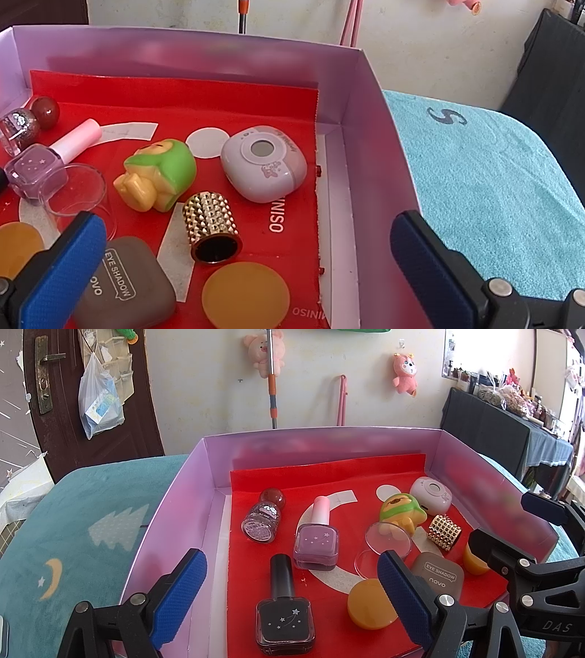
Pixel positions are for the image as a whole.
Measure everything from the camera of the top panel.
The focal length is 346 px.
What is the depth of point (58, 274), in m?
0.07
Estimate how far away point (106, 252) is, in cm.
14.4
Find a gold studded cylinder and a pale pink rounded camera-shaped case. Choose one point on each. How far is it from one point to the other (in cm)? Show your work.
Gold studded cylinder: pixel (213, 225), depth ≈ 15.5 cm
Pale pink rounded camera-shaped case: pixel (264, 164), depth ≈ 19.3 cm
Difference across the image ≈ 3.5 cm
Depth difference = 19.3 - 15.5 = 3.8 cm
Straight-line distance = √(difference across the image² + depth difference²) = √(3.5² + 3.8²) = 5.2 cm
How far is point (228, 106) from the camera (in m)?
0.26
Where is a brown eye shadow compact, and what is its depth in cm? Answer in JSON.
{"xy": [126, 291], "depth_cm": 12.8}
